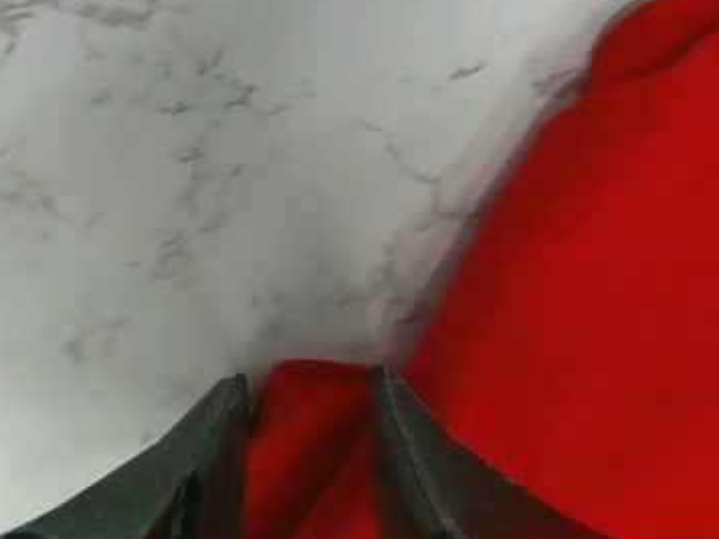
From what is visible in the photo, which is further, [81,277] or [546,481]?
[546,481]

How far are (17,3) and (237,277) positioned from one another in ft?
0.186

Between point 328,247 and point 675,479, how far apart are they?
0.121 meters

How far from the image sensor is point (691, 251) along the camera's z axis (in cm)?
17.7

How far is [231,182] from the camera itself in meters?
0.135

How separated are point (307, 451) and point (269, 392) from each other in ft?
0.047

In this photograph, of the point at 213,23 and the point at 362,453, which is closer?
the point at 213,23

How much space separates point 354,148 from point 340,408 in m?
0.050

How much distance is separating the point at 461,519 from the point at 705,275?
0.124m

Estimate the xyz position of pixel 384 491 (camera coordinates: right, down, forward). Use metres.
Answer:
(0.004, 0.035, 0.125)

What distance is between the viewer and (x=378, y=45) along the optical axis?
13.7 cm

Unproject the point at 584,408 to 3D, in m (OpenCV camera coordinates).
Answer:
(0.051, 0.032, 0.183)

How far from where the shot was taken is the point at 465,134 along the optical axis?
0.150m

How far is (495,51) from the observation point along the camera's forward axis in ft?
0.479

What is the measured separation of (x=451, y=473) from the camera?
3.77 inches

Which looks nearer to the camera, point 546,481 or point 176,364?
point 176,364

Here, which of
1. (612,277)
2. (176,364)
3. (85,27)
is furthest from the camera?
(612,277)

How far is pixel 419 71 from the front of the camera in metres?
0.142

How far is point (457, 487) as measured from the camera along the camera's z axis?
9.1cm

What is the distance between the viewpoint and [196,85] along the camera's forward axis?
127mm

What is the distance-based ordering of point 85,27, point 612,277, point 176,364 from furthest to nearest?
point 612,277 > point 176,364 > point 85,27

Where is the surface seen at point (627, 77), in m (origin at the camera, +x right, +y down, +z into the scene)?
(0.051, -0.036, 0.154)
